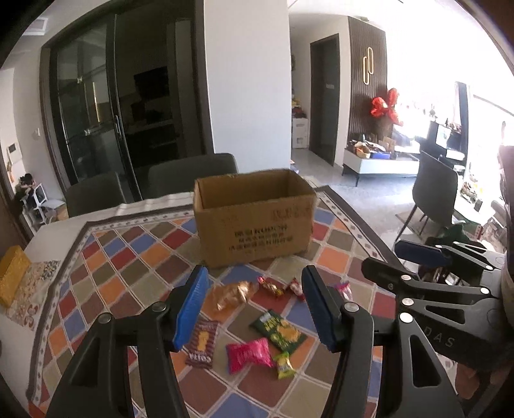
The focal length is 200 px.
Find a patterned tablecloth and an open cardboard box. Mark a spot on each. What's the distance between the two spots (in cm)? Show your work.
Patterned tablecloth: at (135, 257), depth: about 44.6 cm
Open cardboard box: at (254, 225), depth: about 36.5 cm
Difference in the image plane: about 32.6 cm
Depth difference = 44.6 - 36.5 = 8.1 cm
Distance = sqrt(difference in the image plane^2 + depth difference^2) = sqrt(32.6^2 + 8.1^2) = 33.6 cm
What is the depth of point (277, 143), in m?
1.439
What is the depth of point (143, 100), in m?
2.462
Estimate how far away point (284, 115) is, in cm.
131.4
